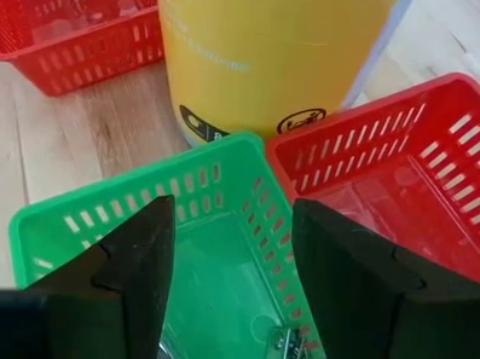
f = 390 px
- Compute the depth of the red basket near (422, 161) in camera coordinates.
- 22.5 cm
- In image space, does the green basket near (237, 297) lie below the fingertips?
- yes
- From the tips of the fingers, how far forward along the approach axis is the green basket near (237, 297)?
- 6.0 cm
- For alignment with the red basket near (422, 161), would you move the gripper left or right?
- right
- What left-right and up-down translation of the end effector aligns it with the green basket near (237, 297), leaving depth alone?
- right by 1.0 cm; down by 8.6 cm
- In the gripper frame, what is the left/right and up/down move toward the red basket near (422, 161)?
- right by 12.0 cm; down by 3.4 cm
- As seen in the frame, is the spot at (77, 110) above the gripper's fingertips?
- yes
